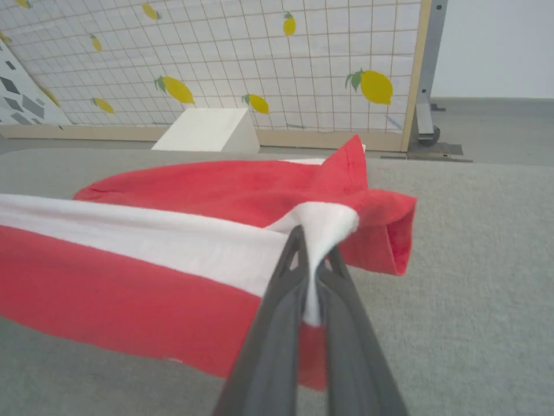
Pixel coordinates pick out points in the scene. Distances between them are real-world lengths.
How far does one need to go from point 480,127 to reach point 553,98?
7.55 inches

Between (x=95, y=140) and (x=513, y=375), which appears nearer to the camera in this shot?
(x=513, y=375)

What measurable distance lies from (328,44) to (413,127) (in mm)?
340

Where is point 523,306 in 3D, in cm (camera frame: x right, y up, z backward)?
(16.2, -6.5, -17.1)

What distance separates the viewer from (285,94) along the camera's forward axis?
0.795 m

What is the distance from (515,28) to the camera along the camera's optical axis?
0.627 meters

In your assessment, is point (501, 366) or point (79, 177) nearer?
point (501, 366)

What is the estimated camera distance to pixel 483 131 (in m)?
0.797

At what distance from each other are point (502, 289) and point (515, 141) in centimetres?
81.4

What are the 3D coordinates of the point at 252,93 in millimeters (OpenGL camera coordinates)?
(-69, 329, -827)

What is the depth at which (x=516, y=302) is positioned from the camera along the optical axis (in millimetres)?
174

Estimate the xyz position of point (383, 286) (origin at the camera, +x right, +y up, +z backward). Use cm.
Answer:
(7.7, -5.7, -19.9)

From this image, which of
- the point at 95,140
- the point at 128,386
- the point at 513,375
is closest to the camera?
the point at 513,375

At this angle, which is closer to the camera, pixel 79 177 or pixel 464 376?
pixel 464 376

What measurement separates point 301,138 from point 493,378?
2.660 feet

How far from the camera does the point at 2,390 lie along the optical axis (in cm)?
21.2

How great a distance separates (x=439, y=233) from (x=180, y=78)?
0.867 m

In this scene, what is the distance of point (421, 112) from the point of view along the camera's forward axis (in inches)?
31.01

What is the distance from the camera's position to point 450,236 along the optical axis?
217mm

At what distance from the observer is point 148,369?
0.198 metres

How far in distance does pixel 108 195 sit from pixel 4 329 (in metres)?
0.140

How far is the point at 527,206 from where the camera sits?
0.224 m

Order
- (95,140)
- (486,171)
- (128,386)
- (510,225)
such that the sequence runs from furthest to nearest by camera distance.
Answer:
(95,140)
(486,171)
(510,225)
(128,386)
